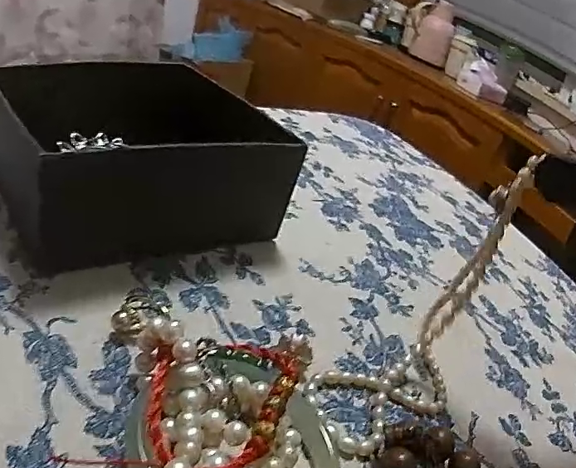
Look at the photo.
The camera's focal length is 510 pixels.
Looking at this photo, what's the depth of the spot at pixel column 216, row 41? Round it. The spot at pixel column 216, row 41 sits about 1.91 m away.
Tell me how far into the scene the spot at pixel column 36, row 207 sits, measured from the camera. Round it. About 0.18 m.
closer one? the spot at pixel column 168, row 157 / the spot at pixel column 98, row 383 The spot at pixel column 98, row 383 sits closer.
Is distance camera to the spot at pixel column 484, row 186 smaller than 2.1 m? yes
In this picture, how far from the camera is the spot at pixel column 105, row 280? Round it. Somewhere near 0.20 m.
